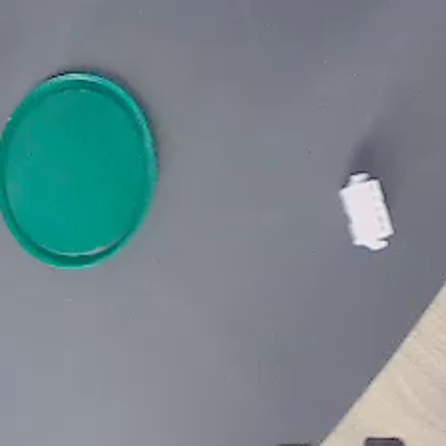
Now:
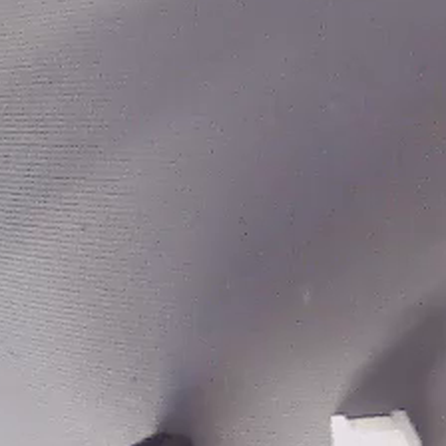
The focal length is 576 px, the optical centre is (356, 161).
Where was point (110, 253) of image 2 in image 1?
[251, 152]
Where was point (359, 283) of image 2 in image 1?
[336, 140]
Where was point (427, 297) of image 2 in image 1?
[360, 140]
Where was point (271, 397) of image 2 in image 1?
[318, 188]
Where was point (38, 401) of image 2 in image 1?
[223, 230]
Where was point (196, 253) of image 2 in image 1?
[282, 143]
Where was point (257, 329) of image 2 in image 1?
[308, 163]
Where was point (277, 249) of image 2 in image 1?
[308, 135]
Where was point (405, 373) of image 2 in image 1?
[361, 169]
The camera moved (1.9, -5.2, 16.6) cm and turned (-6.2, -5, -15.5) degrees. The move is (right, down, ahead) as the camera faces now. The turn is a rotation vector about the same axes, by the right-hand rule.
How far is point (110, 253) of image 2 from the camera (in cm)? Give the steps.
Same point in image 1: (251, 152)
Lens distortion: too large to triangulate
Estimated depth ≈ 7.6 cm
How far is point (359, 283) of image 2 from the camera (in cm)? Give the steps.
Same point in image 1: (336, 140)
Lens distortion: small
With the camera's turn undone = (336, 140) rotated by (6.2, 5, 15.5) degrees = (401, 80)
Disparity in y = 80 − 283 = -203 px
Pixels from centre = 80 − 161 = -81 px
Depth = (focal length × move down − pixels from centre × move ahead) / disparity = (576 × (-5.2) − (-81) × 16.6) / (-203) = (-2995.2 − (-1344.6)) / (-203) = -1650.6 / (-203) = 8.1 cm
